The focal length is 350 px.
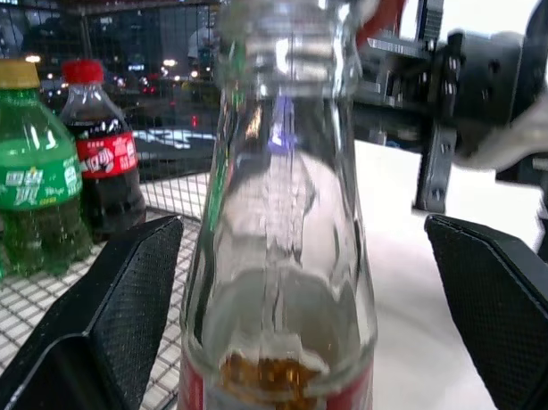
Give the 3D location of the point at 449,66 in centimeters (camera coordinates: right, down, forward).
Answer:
(7.4, -5.9, 14.9)

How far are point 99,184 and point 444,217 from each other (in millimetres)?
287

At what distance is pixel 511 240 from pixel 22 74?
11.16 inches

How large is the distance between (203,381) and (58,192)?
23.5 cm

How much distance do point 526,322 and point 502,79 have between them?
0.414ft

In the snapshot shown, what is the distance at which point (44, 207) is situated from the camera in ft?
0.827

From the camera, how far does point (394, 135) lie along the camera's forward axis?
17.5cm

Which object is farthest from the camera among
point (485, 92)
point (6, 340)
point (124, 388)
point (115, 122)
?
point (115, 122)

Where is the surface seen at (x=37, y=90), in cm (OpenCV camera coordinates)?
(-16.7, -8.1, 24.7)

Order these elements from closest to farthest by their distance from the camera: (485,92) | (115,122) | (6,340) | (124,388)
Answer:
(124,388) → (485,92) → (6,340) → (115,122)

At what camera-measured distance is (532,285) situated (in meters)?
0.062

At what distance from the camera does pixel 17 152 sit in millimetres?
235

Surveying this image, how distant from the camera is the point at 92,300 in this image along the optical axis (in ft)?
0.197

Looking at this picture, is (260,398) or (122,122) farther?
(122,122)

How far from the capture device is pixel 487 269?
0.073 meters

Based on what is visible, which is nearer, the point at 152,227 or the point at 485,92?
the point at 152,227

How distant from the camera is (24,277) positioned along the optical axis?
10.90 inches

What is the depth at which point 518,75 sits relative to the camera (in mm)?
148

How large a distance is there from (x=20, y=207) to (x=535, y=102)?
1.011 ft

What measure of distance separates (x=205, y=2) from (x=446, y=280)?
0.906 ft

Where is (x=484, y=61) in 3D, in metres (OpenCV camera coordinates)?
(0.089, -0.061, 0.148)

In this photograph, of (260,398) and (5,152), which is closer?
(260,398)

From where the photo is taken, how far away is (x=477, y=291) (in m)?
0.076
